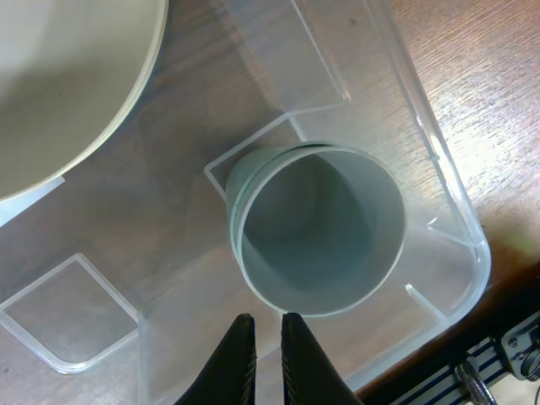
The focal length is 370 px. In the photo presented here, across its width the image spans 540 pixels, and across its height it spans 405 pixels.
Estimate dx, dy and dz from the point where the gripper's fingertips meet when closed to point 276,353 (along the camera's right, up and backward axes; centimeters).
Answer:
(0.6, -9.5, -21.5)

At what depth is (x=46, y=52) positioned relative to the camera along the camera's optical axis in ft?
0.703

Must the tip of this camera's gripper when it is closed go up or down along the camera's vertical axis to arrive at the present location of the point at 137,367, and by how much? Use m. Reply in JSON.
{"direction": "down", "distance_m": 0.096}

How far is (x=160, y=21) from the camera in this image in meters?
0.153

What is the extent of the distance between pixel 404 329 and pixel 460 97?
0.674 feet

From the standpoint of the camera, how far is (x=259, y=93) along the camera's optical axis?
24.8cm

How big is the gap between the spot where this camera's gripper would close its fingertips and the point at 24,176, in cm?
13.2

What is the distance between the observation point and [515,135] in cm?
29.9

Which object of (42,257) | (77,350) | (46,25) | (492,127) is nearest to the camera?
(46,25)

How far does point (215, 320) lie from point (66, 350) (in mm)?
111

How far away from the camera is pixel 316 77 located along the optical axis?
0.252 meters

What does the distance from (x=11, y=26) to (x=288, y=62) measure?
16.4 centimetres

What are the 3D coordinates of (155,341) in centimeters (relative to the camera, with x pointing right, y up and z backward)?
(-8.9, -10.8, -28.3)

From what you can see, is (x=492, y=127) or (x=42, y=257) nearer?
(x=42, y=257)

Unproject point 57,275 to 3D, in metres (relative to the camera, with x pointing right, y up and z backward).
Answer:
(-0.147, -0.051, -0.253)

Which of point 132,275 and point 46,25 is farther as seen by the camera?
point 132,275

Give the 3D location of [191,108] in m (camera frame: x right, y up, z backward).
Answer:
(-0.051, 0.062, -0.241)

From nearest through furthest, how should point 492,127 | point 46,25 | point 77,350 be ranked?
1. point 46,25
2. point 77,350
3. point 492,127

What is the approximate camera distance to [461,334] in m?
0.347

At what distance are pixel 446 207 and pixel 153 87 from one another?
9.68 inches

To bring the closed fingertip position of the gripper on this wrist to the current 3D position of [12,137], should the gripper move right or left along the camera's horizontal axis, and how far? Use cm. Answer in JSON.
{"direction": "left", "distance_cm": 13.5}

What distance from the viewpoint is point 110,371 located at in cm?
28.2

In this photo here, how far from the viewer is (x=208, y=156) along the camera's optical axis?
252 millimetres

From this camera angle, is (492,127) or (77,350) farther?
(492,127)

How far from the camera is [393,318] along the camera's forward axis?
1.069ft

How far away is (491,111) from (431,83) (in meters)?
0.061

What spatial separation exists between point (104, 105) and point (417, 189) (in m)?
0.236
